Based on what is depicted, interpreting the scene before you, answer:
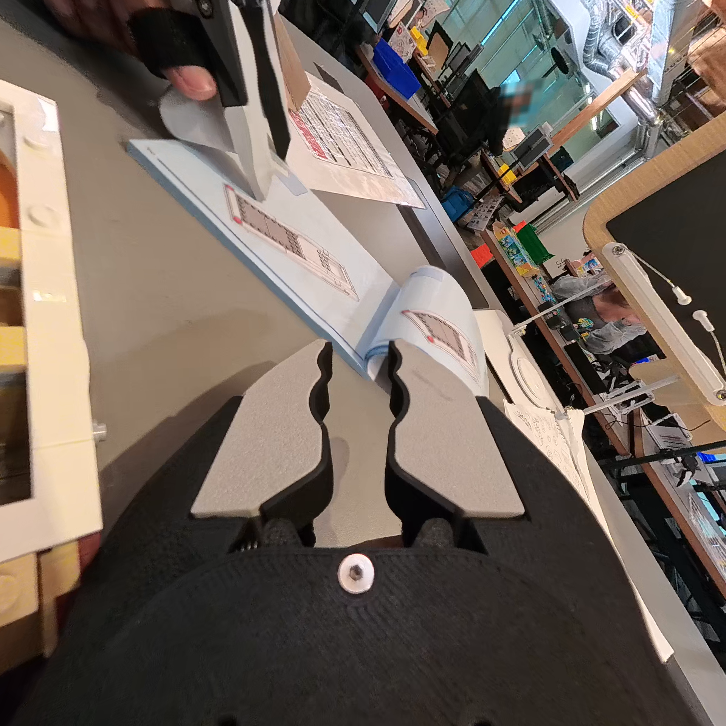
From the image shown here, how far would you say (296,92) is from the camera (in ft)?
1.125

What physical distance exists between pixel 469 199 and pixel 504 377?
4045 mm

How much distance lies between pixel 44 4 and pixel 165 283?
0.651 feet

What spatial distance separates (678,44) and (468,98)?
2854mm

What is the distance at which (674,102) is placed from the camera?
15.085 ft

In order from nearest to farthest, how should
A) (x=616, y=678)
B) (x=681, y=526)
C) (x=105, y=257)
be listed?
(x=616, y=678) < (x=105, y=257) < (x=681, y=526)

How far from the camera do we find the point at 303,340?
0.640 feet

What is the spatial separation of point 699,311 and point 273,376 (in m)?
0.471

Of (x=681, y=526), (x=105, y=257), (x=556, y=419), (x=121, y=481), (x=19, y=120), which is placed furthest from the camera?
(x=681, y=526)

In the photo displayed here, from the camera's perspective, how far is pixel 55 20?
18.2 cm

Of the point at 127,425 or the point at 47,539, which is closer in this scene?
the point at 47,539

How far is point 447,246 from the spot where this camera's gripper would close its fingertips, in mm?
401

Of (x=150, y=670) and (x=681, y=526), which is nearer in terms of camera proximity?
(x=150, y=670)

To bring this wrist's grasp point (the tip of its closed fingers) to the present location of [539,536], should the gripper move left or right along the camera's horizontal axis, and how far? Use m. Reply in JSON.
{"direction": "right", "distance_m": 0.035}

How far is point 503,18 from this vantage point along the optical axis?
16.055ft

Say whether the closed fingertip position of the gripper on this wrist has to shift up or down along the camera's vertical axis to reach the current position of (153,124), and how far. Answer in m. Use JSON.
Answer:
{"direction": "up", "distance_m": 0.145}

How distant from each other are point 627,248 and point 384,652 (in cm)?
48.9

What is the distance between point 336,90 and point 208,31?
1.335 feet

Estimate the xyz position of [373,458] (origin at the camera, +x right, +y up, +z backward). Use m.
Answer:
(0.007, -0.059, -0.188)

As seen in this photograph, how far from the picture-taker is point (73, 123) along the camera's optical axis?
160mm

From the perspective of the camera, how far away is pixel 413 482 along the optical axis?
0.224 feet

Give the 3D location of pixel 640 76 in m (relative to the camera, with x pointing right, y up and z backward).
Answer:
(4.087, 4.209, -4.482)

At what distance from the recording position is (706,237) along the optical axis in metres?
0.334

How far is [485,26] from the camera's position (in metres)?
4.938

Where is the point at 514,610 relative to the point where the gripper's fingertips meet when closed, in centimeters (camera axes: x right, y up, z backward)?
(2.4, -4.6, 9.9)

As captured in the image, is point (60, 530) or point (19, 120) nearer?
point (60, 530)

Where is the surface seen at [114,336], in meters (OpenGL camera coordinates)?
(-0.104, 0.011, -0.127)
